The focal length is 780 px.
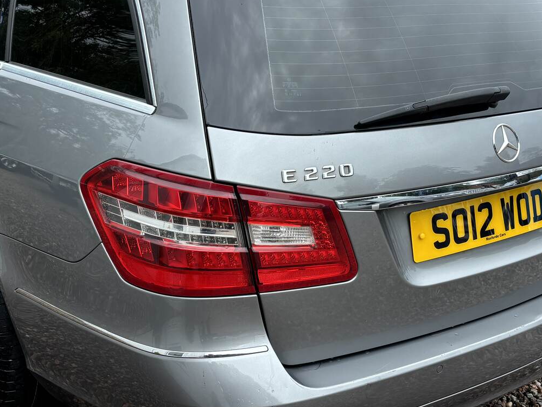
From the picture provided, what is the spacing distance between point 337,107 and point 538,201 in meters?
0.67

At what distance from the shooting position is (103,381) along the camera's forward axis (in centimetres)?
192

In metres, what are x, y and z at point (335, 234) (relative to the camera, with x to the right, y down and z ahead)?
(0.14, 0.07, 1.75)

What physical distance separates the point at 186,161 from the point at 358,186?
0.39 meters

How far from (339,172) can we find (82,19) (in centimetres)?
90

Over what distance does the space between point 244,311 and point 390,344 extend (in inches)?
15.6

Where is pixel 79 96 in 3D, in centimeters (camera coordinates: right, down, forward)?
(-50, -28, 203)

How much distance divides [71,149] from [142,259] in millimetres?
382

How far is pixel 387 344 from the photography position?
1884 millimetres

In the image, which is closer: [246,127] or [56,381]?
[246,127]

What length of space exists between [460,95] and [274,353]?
2.58 feet

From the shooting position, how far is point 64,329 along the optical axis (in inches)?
78.3

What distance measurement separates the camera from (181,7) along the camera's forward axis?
1843 mm

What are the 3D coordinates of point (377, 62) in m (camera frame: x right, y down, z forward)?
(0.26, -0.34, 1.92)

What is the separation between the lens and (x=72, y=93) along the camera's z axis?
2.05 m

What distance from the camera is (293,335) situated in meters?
1.77

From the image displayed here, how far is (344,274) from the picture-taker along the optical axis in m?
1.78

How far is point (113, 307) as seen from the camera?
5.97 ft

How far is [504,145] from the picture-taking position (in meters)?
1.98
